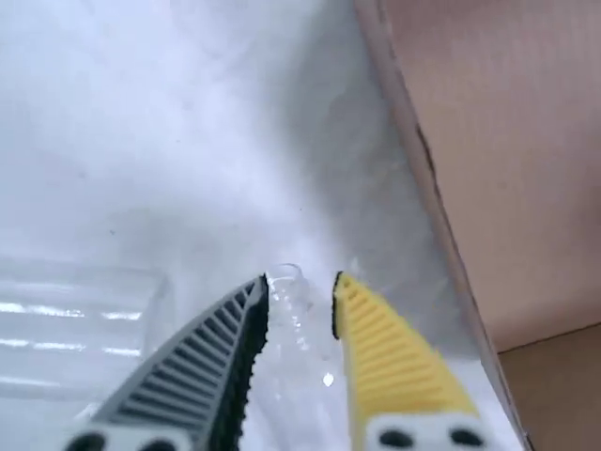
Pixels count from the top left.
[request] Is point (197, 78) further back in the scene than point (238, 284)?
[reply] nope
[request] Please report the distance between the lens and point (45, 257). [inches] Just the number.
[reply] 5.8
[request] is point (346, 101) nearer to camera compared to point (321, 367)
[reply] yep
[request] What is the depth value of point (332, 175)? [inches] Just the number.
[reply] 5.3
